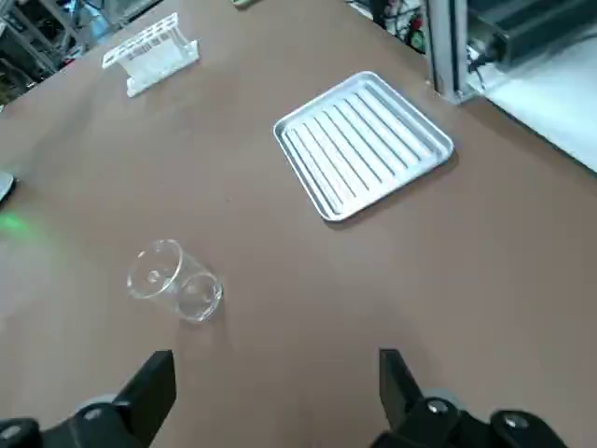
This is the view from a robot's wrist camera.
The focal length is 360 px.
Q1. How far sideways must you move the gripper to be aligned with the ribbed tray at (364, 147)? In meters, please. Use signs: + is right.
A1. 0.103

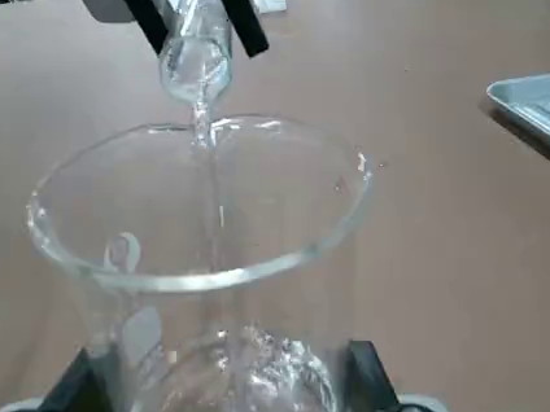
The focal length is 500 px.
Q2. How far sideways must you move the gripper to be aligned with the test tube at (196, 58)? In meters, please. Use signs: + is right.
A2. -0.014

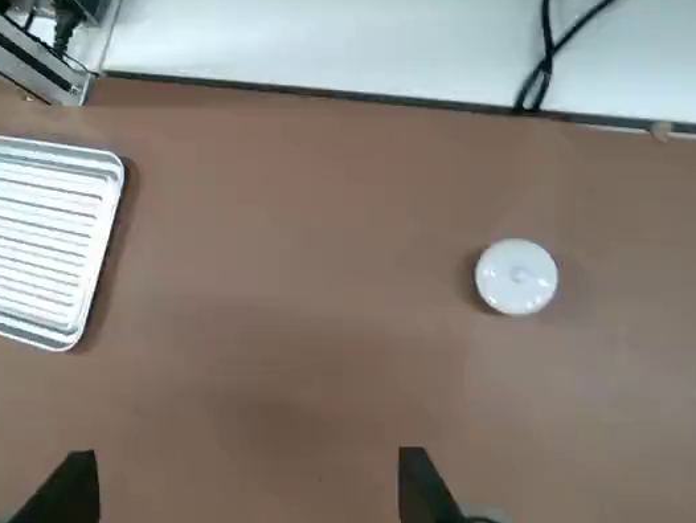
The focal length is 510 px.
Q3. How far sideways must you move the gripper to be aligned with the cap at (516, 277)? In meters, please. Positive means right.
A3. 0.166

